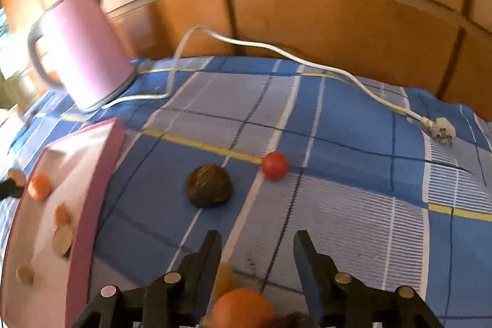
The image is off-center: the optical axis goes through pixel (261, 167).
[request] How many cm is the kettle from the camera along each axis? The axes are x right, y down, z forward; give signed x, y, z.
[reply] (-28.9, -19.9, 26.6)
